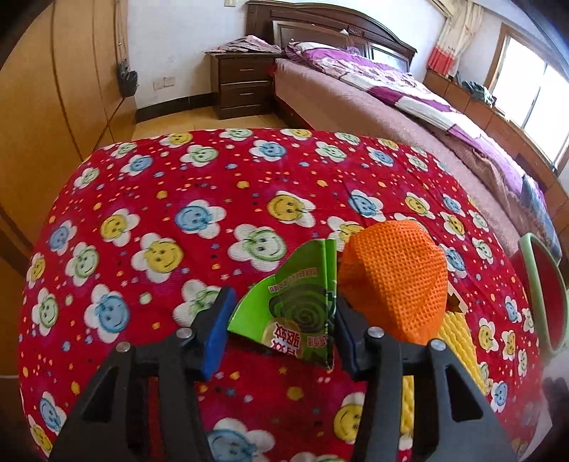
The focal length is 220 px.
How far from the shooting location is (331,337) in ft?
0.30

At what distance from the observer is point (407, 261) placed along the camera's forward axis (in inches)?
4.49

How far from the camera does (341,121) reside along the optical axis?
2.898 ft

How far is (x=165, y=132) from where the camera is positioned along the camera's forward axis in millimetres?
1254

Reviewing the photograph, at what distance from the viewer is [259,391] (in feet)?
0.31

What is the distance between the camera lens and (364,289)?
0.387 feet

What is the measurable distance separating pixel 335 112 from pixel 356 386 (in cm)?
106.1

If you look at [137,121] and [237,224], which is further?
[137,121]

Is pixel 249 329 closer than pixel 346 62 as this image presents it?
Yes

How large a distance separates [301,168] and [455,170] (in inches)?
26.31

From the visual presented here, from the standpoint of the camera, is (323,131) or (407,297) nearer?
(407,297)

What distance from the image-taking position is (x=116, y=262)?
12.6cm

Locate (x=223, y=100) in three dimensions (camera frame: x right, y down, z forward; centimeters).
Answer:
(-41.0, -93.7, 127.8)

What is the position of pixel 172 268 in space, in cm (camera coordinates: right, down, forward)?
(-7.3, 2.2, 13.2)

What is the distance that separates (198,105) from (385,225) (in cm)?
186.7

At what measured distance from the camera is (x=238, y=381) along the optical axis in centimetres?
9.7

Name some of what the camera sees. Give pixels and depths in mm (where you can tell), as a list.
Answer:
- small brown scrap (455,302): 129 mm
- orange mesh foam sleeve (395,277)
- yellow foam net (458,334)

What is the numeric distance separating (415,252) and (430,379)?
82 millimetres
